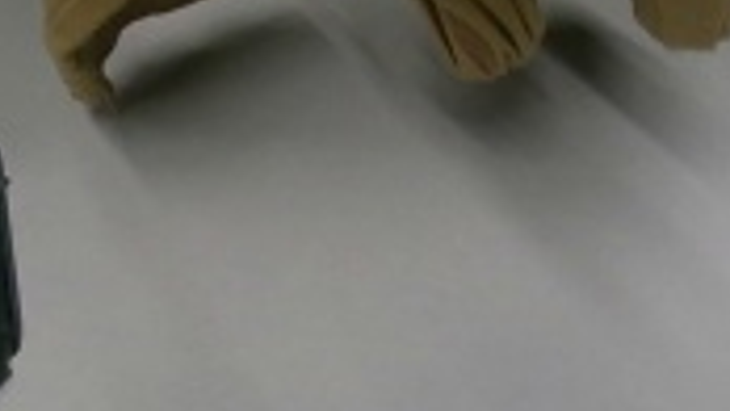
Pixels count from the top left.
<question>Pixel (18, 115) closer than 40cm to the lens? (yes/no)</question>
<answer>yes</answer>
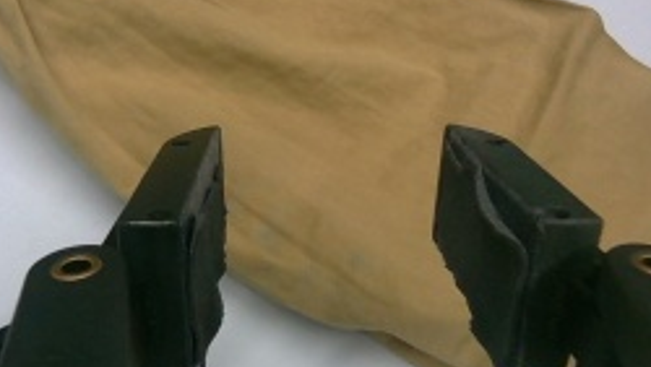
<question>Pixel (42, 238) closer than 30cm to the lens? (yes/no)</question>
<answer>yes</answer>
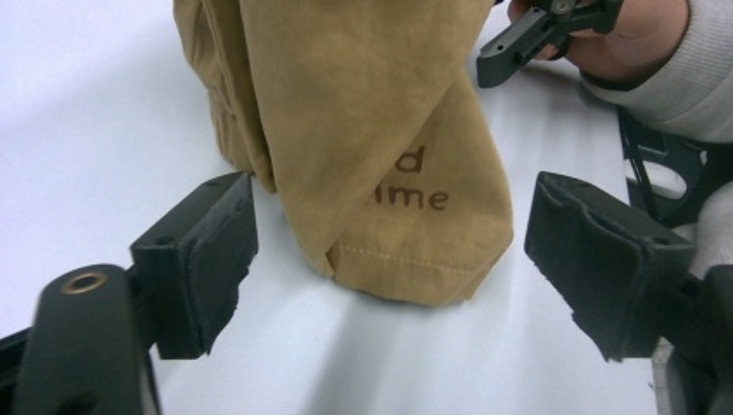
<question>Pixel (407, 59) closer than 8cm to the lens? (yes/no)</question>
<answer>no</answer>
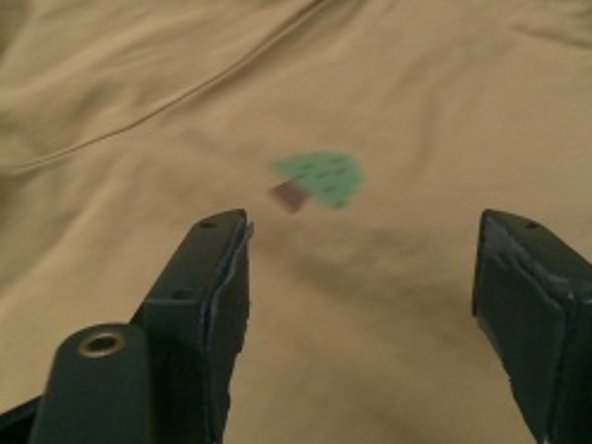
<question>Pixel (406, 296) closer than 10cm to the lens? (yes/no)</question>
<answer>no</answer>
